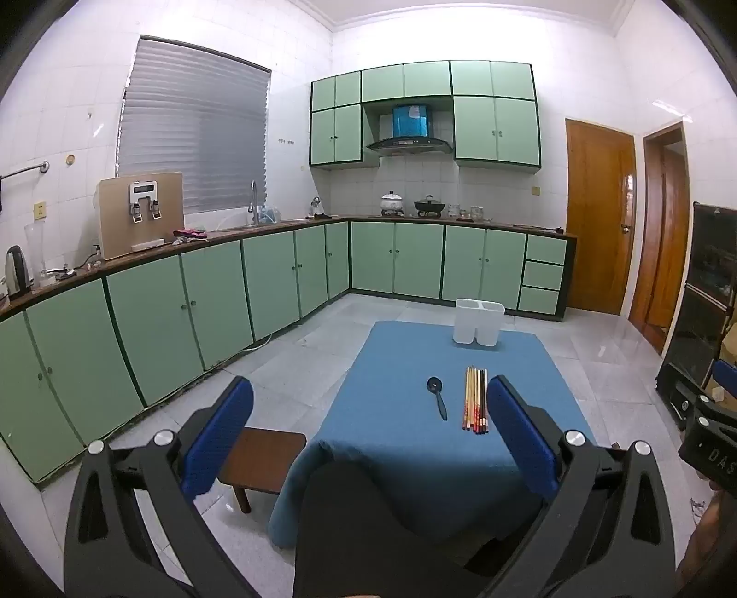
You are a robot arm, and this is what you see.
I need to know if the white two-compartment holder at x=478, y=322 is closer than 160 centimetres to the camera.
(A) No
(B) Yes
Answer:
B
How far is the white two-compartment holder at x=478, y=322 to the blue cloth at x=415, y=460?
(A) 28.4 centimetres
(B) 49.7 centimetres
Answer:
B
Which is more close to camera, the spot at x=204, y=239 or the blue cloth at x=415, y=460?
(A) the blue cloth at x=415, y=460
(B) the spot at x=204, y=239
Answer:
A
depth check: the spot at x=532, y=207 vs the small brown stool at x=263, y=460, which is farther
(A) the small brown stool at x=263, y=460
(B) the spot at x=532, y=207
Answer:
B
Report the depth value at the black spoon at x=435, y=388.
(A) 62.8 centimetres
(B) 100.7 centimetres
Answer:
A
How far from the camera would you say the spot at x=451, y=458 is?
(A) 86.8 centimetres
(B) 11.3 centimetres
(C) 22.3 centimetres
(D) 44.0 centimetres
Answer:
D
